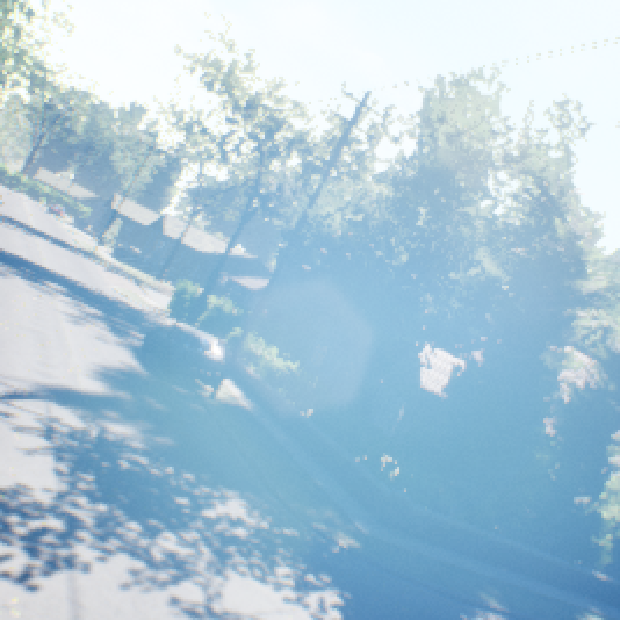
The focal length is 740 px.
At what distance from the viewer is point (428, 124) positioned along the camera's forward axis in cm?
2790

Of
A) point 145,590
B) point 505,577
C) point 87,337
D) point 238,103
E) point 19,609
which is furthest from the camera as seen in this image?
point 238,103

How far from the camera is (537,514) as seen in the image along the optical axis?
23.0 m

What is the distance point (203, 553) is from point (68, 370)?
9.80m

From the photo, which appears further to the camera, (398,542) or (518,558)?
(518,558)

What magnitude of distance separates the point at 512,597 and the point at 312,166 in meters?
34.7

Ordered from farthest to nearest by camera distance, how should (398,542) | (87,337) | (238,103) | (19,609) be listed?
(238,103) > (87,337) > (398,542) > (19,609)

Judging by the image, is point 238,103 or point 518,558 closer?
point 518,558

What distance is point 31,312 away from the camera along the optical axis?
1064 inches

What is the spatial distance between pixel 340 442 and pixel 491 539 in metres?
6.50

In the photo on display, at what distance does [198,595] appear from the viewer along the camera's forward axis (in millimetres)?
11296

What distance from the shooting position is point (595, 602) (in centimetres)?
2262

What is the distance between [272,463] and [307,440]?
4.70 metres

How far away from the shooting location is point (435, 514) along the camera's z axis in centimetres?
2047

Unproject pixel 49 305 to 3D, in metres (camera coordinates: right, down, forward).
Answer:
(-9.73, -0.37, 30.41)

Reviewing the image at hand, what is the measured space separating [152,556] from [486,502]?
11543 millimetres

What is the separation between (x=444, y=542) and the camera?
68.0 feet

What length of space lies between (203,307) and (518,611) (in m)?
34.7

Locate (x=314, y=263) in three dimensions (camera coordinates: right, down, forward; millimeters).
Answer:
(371, -1967, 29939)

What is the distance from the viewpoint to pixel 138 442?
1752 centimetres

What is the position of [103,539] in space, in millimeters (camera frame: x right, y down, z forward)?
(-2865, 3239, 11706)

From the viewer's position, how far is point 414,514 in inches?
795
